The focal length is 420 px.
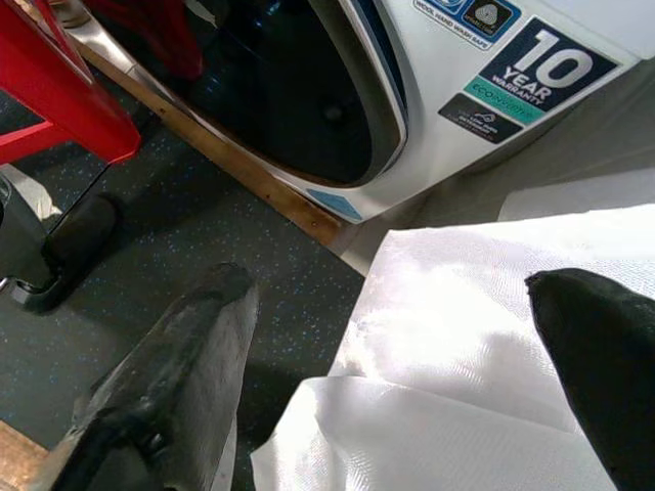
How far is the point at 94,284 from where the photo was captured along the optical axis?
0.63m

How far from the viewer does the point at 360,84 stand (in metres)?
0.26

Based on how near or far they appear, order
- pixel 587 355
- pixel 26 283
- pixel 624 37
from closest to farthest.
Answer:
1. pixel 587 355
2. pixel 624 37
3. pixel 26 283

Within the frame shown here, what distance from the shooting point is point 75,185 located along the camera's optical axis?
645 mm

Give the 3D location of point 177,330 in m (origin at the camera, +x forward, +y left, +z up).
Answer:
(0.067, 0.024, -0.015)

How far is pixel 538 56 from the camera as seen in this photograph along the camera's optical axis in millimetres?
211

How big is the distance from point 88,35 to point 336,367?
89.1 cm

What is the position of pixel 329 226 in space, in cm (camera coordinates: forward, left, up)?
(77.9, -0.2, 2.9)

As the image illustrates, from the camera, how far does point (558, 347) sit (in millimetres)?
93

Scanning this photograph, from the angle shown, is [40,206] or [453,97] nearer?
[453,97]

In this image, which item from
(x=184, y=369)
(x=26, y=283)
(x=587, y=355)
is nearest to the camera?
(x=184, y=369)

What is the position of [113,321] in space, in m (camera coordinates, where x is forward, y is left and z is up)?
(0.630, 0.331, -0.123)

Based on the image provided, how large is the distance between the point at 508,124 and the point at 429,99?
2.14 inches

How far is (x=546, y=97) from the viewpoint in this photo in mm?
234

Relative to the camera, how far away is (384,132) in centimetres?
30.3

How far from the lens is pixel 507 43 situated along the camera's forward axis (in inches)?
8.31

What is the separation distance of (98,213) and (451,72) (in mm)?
576

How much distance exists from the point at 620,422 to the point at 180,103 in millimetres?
729

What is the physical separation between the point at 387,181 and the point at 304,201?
331 millimetres

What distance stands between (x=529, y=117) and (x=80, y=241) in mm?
617

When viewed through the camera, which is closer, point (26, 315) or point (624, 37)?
point (624, 37)

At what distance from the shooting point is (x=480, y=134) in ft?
0.96

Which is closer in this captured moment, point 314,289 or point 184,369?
point 184,369
